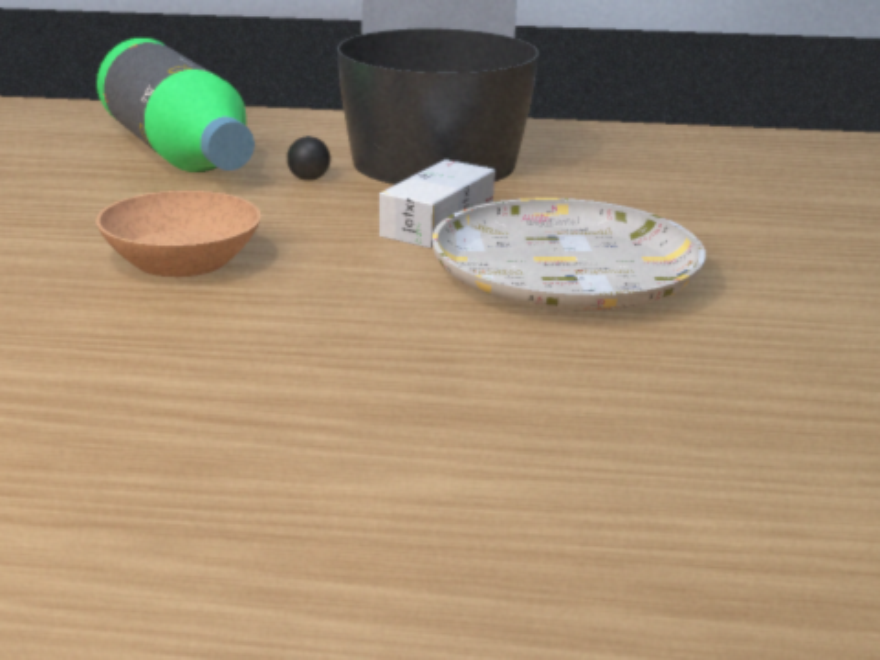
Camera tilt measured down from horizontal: 24°
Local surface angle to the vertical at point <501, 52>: 5°
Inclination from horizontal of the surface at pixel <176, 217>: 51°
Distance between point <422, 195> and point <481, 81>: 102 mm
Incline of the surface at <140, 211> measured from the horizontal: 59°
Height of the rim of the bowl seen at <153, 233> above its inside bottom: 18 mm
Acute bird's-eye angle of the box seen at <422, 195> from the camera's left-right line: 61°
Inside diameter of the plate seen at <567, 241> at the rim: 136 mm
